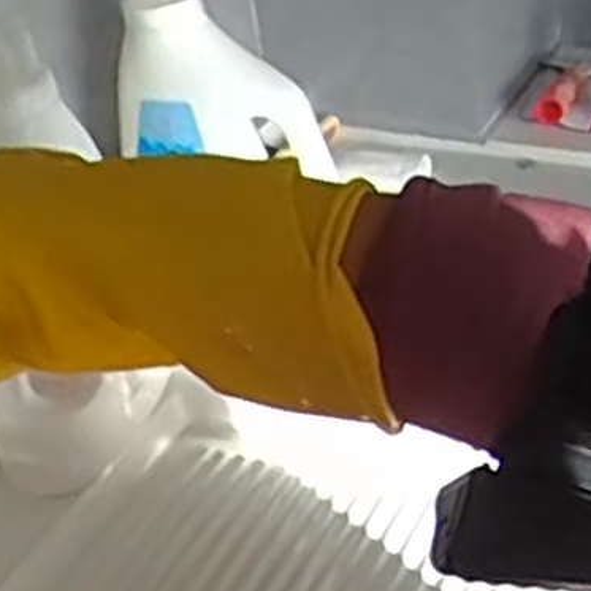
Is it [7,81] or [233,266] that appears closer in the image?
[233,266]

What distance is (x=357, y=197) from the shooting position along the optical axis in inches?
13.73

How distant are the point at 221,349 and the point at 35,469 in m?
0.515

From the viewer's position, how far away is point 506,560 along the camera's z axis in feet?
1.075

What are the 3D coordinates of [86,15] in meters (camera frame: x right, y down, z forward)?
(-0.164, -0.221, 0.930)

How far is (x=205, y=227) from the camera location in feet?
1.100

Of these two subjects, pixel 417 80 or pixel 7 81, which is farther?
pixel 417 80

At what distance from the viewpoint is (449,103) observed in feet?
4.888

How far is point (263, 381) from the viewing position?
0.348 m

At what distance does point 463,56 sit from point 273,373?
1.119 meters

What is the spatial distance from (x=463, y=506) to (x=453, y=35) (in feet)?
3.626

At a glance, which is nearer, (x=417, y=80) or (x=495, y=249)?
(x=495, y=249)

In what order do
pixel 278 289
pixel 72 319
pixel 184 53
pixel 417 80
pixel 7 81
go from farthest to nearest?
pixel 417 80
pixel 184 53
pixel 7 81
pixel 72 319
pixel 278 289

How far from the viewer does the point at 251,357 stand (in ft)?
1.119

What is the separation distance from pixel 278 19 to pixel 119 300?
1134mm

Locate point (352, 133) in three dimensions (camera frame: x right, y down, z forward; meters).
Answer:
(0.059, -0.167, 1.190)

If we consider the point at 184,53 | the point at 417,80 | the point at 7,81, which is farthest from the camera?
the point at 417,80

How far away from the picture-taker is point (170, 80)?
2.972ft

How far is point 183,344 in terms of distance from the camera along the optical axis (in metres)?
0.345

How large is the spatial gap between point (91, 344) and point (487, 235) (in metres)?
0.129

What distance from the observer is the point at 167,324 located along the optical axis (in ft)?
1.119

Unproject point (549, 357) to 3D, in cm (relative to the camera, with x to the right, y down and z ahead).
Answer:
(7.4, 1.8, 32.8)

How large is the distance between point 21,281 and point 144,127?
0.570 m
